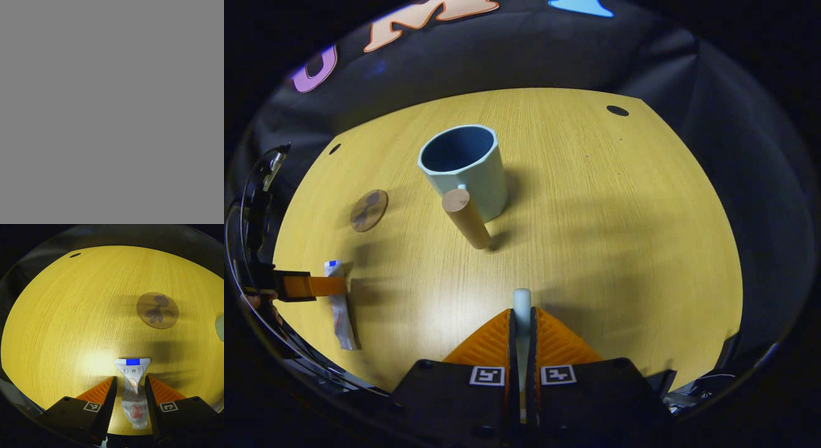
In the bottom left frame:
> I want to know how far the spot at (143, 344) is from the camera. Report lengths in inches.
5.6 inches.
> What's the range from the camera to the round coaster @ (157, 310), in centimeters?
14.8 centimeters.
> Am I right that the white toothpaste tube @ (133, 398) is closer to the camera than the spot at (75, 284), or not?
Yes.
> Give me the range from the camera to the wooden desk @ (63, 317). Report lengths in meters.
0.171 meters.
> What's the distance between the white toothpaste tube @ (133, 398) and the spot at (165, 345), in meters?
0.103 meters.
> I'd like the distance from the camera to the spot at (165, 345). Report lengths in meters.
0.136 meters.
